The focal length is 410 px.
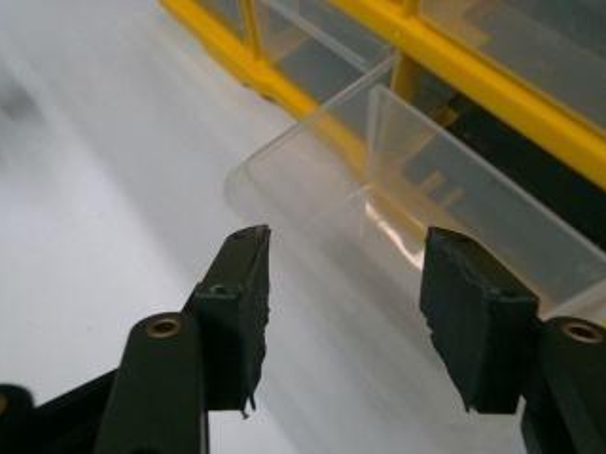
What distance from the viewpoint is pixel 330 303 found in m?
0.234

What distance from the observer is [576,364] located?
5.8cm

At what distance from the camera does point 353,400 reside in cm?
21.1

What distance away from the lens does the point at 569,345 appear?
0.202ft

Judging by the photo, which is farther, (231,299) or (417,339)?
(417,339)

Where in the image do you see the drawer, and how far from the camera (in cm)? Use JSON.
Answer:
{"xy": [434, 203], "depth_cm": 19.6}

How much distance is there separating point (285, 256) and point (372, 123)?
0.097m

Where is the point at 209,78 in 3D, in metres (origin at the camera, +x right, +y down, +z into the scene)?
(-0.072, -0.115, 0.318)

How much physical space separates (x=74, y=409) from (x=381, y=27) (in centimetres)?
16.6

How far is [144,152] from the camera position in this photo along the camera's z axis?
289 millimetres

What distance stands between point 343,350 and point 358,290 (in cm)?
3.5

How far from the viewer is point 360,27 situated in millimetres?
180

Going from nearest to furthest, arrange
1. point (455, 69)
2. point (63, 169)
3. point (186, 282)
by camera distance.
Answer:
point (455, 69) → point (186, 282) → point (63, 169)

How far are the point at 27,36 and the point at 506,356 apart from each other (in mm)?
435

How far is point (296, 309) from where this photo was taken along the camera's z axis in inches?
9.16

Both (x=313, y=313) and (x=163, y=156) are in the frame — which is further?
(x=163, y=156)

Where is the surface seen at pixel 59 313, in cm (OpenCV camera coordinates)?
(-14.1, 5.0, 23.9)

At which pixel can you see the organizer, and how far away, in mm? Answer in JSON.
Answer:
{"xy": [512, 104], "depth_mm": 142}

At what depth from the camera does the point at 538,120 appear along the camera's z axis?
13.7 centimetres
